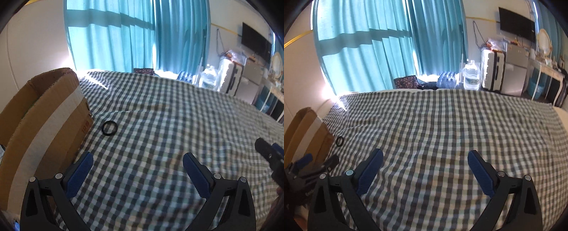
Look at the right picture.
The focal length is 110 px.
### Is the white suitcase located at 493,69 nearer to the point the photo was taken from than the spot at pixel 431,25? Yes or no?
yes

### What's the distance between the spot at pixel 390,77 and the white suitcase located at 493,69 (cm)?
133.4 cm

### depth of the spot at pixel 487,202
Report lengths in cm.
12.1 cm

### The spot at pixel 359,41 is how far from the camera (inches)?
26.0 in

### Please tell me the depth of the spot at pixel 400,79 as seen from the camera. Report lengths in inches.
57.6 in

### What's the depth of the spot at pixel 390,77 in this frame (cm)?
123.4 cm

